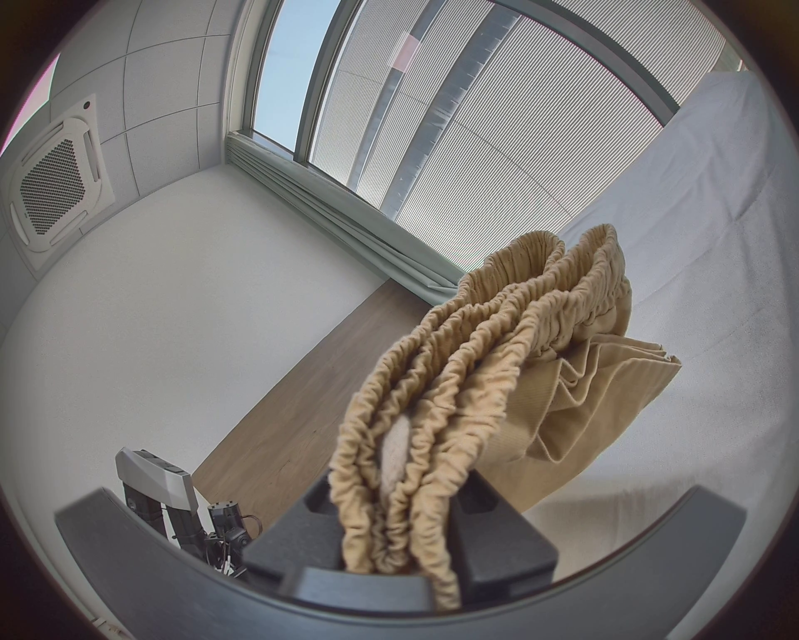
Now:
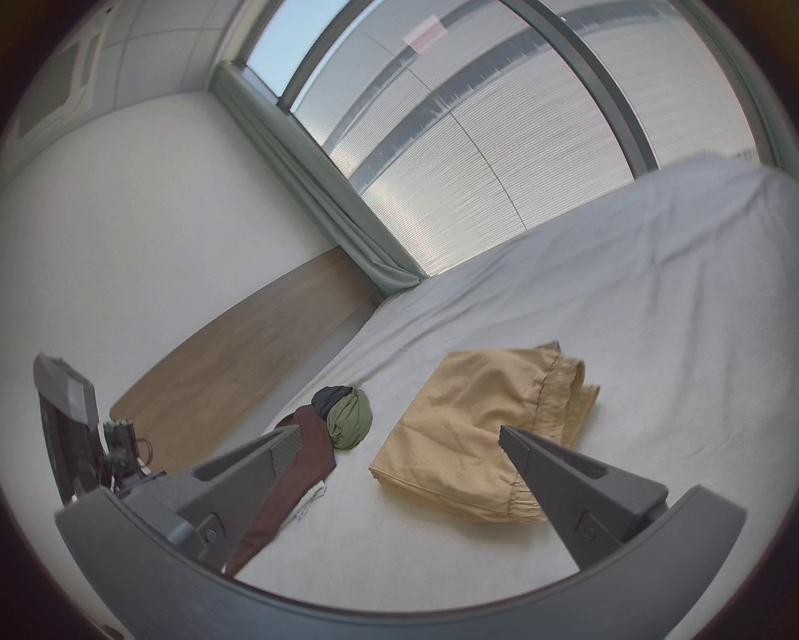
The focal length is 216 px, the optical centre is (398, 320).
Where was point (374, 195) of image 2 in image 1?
[408, 219]
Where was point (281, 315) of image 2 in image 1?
[349, 360]
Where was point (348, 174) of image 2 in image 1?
[378, 205]
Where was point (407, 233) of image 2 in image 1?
[453, 248]
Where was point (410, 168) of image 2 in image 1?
[437, 183]
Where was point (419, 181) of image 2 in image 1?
[450, 192]
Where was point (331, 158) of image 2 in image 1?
[358, 195]
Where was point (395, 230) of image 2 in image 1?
[441, 248]
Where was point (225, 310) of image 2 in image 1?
[294, 365]
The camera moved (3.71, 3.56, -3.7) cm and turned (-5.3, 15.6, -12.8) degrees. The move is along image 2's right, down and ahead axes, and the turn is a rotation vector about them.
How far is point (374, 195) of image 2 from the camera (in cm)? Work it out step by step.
Match in image 1: (408, 219)
Lens distortion: too large to triangulate
Depth ≈ 115.6 cm
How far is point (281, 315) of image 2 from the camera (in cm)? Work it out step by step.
Match in image 1: (349, 360)
Lens distortion: too large to triangulate
Depth ≈ 95.3 cm
